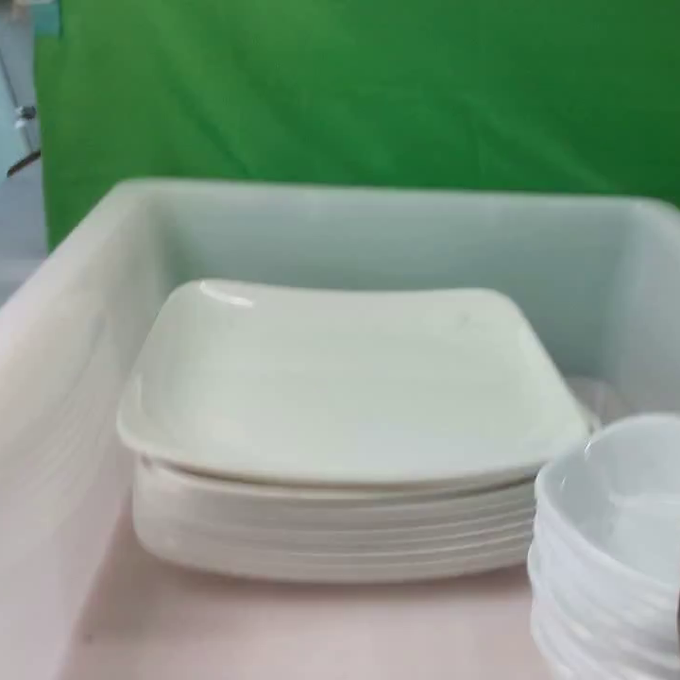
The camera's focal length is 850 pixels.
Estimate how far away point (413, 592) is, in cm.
43.1
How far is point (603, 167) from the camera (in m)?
0.649
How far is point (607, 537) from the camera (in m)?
0.364
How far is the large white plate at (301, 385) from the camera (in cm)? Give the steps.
Actual span ≈ 24.5 cm
Edges: (131, 377), (571, 394)
Span in the image = √((571 − 131)² + (394 − 377)²) = 440 px
Distance = focal length × actual span ÷ span in the image = 850 × 24.5 ÷ 440 = 47.3 cm
